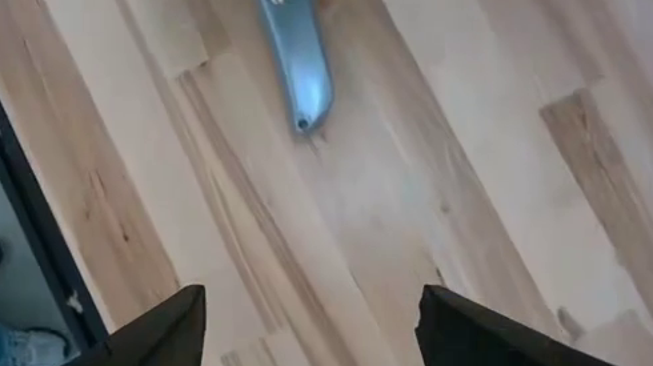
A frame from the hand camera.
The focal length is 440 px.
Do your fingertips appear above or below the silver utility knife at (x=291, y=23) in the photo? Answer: Below.
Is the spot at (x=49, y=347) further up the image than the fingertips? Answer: No.
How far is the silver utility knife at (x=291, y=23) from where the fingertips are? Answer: About 180 millimeters.
